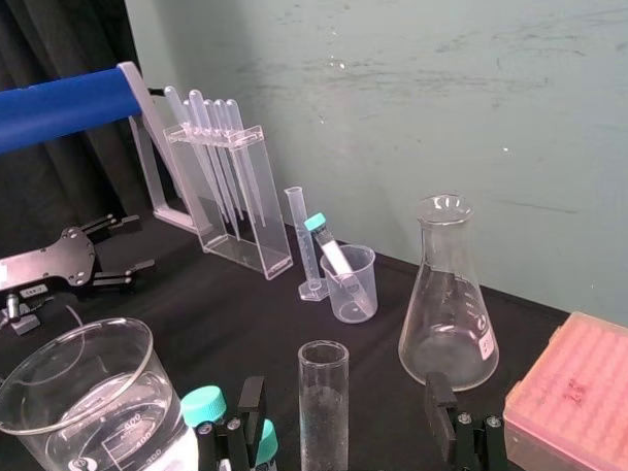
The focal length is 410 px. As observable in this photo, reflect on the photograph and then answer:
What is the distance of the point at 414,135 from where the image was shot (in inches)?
28.96

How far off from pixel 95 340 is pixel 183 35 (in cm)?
106.8

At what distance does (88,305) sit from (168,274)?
11.1cm

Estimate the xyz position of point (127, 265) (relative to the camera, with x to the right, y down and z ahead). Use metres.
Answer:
(-0.294, 0.047, 0.641)

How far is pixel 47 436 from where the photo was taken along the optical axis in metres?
0.226

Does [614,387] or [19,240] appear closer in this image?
[614,387]

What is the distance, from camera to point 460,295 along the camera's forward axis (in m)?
0.304

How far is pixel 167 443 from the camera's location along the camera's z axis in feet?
0.876

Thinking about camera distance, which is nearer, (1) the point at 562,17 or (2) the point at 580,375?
(2) the point at 580,375

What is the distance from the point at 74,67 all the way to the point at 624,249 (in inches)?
40.07

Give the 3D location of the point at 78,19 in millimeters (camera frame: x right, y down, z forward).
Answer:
(-464, -428, 814)

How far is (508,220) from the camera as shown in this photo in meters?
0.672

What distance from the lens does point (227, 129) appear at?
48.4 cm

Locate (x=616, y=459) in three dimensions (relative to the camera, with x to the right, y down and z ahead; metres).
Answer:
(0.163, 0.121, 0.211)

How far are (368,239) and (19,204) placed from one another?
88.5 cm

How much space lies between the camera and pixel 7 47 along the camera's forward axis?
884mm

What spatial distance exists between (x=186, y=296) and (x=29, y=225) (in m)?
0.784

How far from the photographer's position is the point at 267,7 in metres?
0.855

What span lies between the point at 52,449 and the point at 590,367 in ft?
1.111

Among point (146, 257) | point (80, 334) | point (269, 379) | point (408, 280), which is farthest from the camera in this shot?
point (146, 257)

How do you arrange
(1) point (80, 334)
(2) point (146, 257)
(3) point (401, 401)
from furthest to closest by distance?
1. (2) point (146, 257)
2. (3) point (401, 401)
3. (1) point (80, 334)

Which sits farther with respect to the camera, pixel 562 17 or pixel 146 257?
pixel 146 257

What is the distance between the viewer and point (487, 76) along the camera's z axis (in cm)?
59.6
